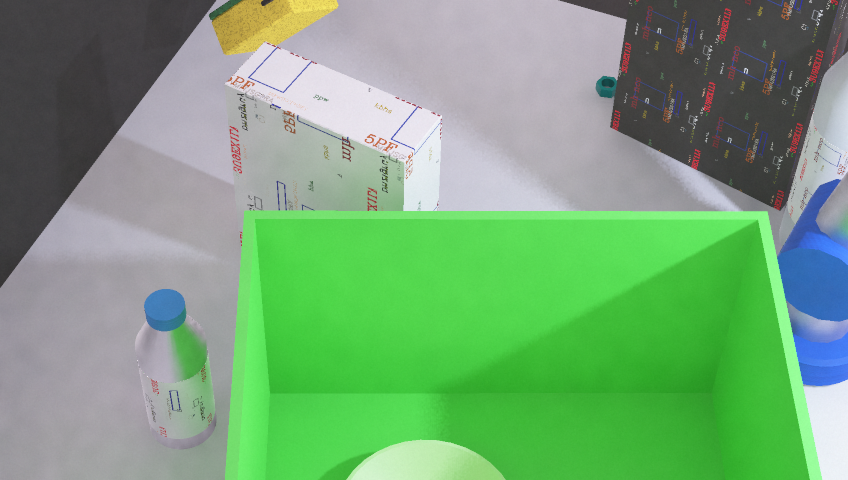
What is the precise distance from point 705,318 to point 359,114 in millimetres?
313

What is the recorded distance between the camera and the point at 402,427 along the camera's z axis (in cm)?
132.0

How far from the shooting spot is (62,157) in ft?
4.73

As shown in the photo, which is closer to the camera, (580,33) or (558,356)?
(558,356)

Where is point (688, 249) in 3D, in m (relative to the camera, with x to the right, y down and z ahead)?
(0.196, 0.007, 1.208)

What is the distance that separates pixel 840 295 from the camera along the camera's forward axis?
4.174 feet

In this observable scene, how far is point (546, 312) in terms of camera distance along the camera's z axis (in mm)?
1263

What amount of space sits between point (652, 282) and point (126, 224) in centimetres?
49.3

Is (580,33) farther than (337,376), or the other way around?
(580,33)

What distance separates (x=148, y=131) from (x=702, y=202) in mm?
519

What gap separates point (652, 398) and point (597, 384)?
0.158 feet

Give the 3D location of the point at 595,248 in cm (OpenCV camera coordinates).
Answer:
(12.7, 0.6, 120.6)

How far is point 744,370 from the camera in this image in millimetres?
1228

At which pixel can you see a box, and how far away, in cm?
[326, 141], 127.6 cm

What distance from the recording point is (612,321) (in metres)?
1.27

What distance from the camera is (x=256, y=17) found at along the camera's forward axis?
1428 millimetres

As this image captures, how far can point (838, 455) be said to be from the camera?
131.5 cm

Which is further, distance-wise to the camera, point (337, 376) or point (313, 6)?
point (313, 6)
